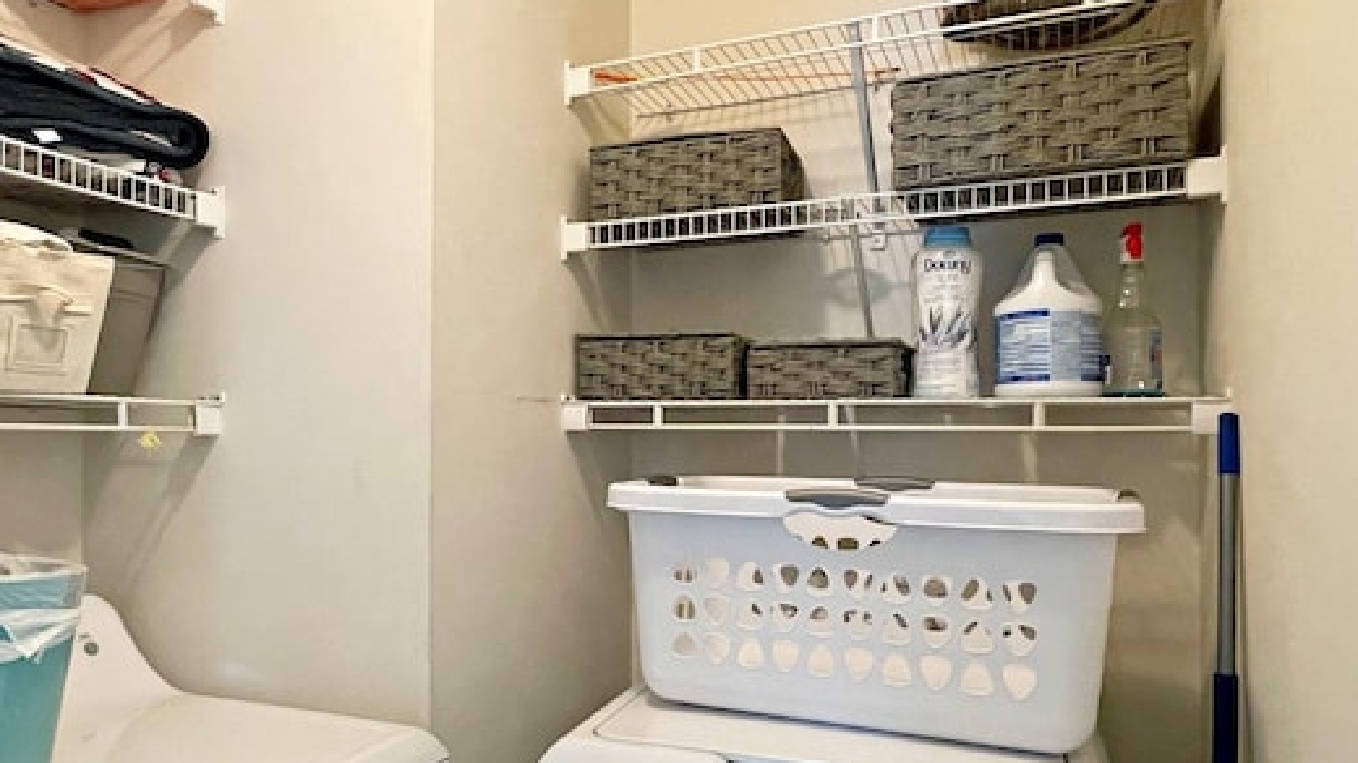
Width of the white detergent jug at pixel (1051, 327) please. roughly 0.14 m
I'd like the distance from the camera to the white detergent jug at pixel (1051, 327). roughly 1.66 m
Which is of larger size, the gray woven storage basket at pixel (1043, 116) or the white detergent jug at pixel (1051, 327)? the gray woven storage basket
